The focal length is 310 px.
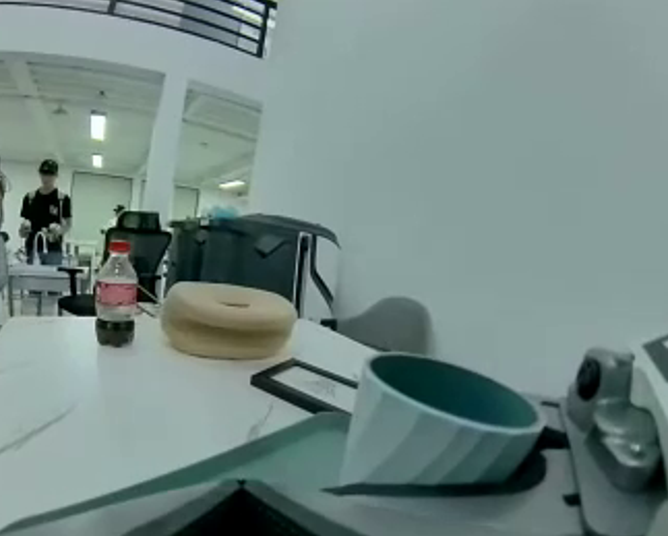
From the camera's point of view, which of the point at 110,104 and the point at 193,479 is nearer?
the point at 193,479

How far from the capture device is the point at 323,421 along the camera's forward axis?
1.017ft

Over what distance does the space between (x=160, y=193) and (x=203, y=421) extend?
2638 millimetres

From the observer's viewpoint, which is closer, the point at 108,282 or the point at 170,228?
the point at 108,282

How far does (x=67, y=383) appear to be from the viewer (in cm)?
24.2

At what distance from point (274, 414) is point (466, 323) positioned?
1232 mm

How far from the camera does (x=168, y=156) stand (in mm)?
2416

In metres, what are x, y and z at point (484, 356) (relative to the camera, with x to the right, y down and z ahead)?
(0.640, 0.343, 1.284)

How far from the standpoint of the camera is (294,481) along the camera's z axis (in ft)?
0.697

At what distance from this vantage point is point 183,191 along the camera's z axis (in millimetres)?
5450

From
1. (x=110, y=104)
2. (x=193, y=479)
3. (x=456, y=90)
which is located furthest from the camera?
(x=110, y=104)

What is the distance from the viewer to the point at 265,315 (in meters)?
0.476

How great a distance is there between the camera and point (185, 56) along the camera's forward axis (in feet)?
7.938

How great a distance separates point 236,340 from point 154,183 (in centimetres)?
250.0

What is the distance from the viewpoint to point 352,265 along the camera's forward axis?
1890 millimetres

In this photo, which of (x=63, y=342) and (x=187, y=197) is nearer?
(x=63, y=342)

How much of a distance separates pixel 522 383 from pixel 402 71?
167.2cm

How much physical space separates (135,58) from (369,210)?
233.5cm

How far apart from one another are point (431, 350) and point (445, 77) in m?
1.337

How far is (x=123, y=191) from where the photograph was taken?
15.451 ft

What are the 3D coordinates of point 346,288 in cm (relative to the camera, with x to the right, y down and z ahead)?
(7.5, 12.1, 189.4)

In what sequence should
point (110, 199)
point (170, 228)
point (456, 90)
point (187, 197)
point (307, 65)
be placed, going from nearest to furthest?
point (456, 90), point (170, 228), point (307, 65), point (110, 199), point (187, 197)

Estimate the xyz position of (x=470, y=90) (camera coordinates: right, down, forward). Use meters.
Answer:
(0.671, -0.838, 1.461)
